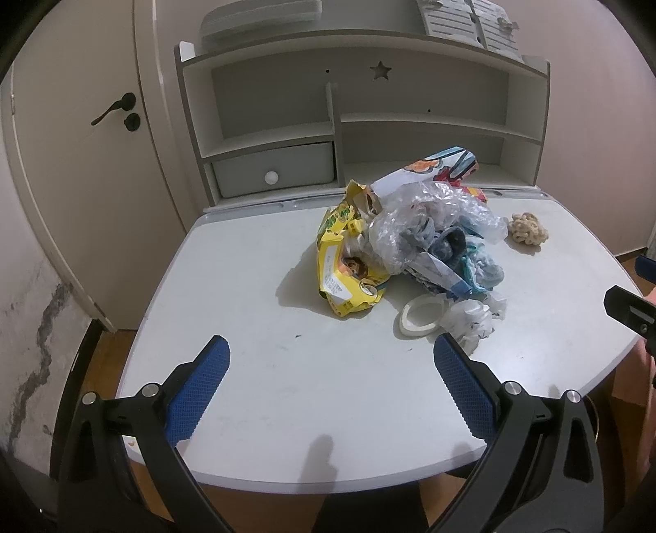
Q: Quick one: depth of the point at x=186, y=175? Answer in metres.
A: 0.602
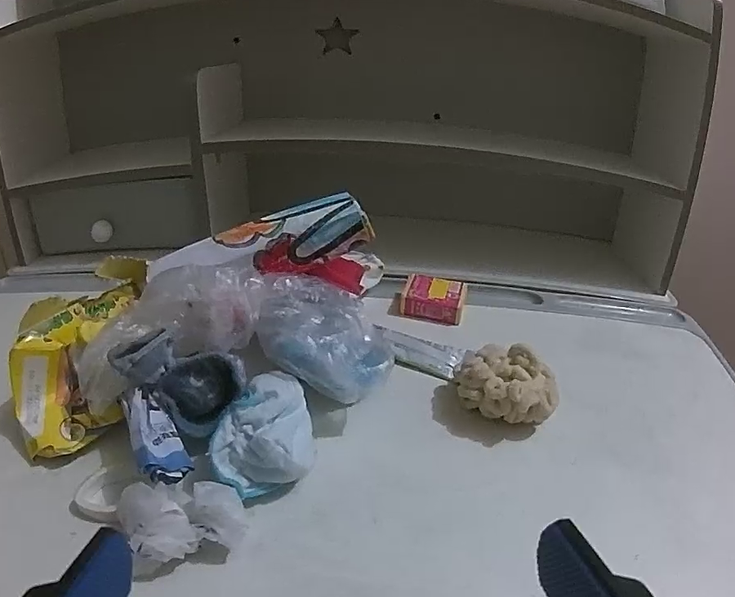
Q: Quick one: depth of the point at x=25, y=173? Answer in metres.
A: 0.502
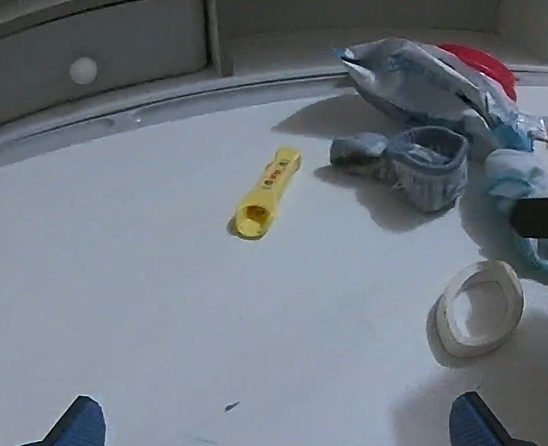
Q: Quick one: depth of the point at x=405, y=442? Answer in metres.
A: 0.137
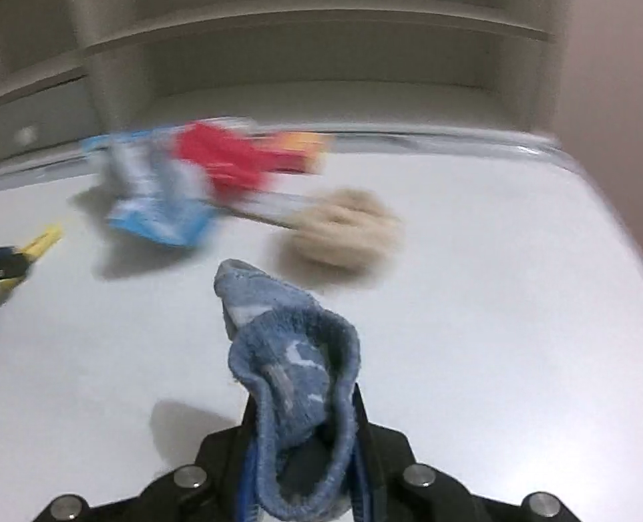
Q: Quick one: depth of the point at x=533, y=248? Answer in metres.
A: 0.274
